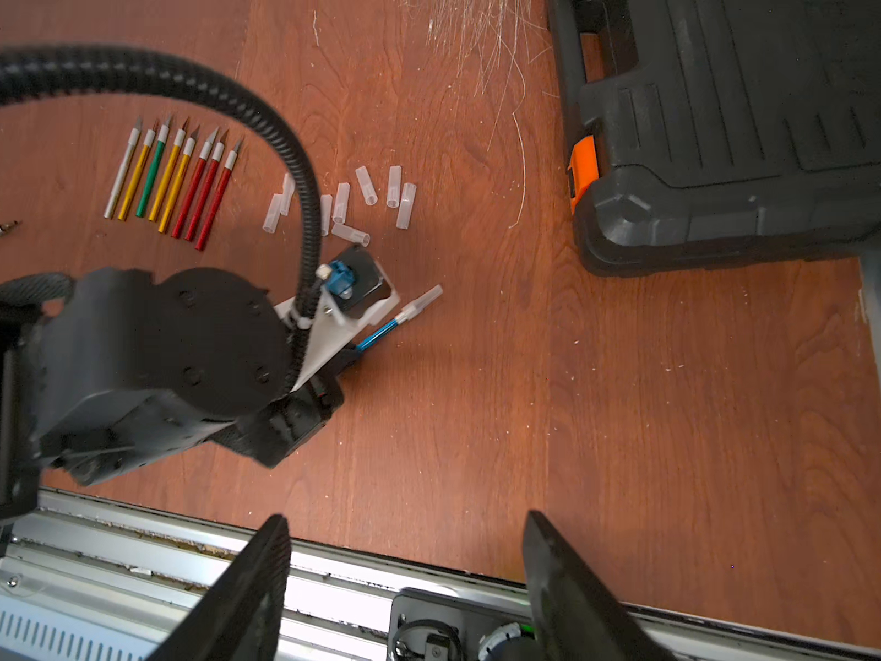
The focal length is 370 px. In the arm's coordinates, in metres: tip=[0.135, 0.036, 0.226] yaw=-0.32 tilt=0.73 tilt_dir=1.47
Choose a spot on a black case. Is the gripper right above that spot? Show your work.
Black case: pixel (754, 144)
Spot straight below the gripper: (461, 457)
Offset right in the image: about 0.199 m
Offset up in the image: about 0.190 m
Image right, in the arm's axes = (cos(yaw), sin(yaw)) = (cos(-0.32), sin(-0.32)) = (0.949, -0.315)
Image up, in the arm's axes = (-sin(yaw), cos(yaw)) = (0.315, 0.949)
Move = offset right * image right + offset up * image up = 0.199 * (0.949, -0.315) + 0.190 * (0.315, 0.949) = (0.249, 0.118) m
Goal = tip + move = (0.135, 0.036) + (0.249, 0.118) = (0.384, 0.154) m
Distance to move = sqrt(0.249^2 + 0.118^2) = 0.276 m
Lined up (within 0.02 m)? 0.276 >= 0.02, so no
